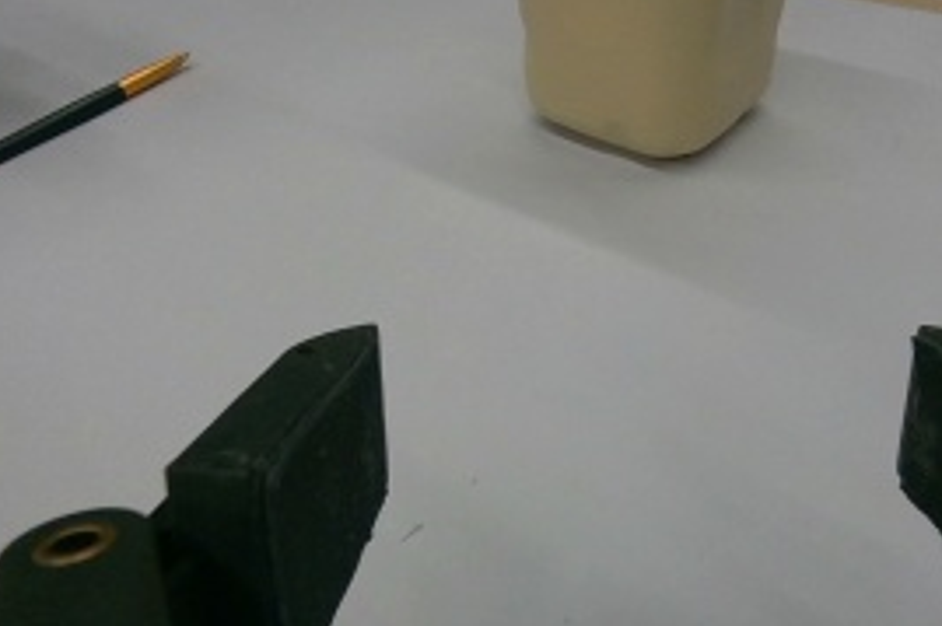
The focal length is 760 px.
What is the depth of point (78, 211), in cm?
27.3
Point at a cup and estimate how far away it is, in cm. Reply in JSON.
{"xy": [656, 19], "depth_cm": 24.8}
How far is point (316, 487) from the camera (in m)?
0.075
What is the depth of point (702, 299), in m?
0.233
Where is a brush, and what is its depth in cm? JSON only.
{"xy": [19, 138], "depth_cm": 30.7}
